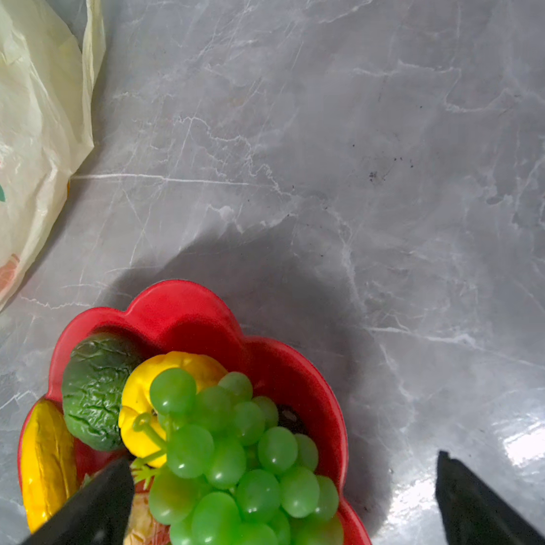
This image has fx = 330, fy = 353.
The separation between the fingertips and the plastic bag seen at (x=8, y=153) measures 0.285 metres.
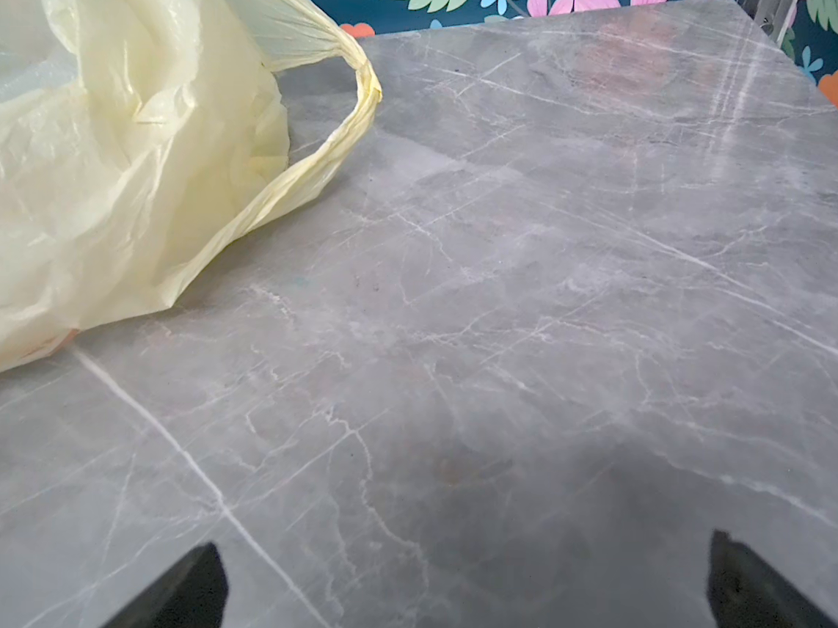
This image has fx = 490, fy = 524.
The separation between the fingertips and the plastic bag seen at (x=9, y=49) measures 0.412 metres.
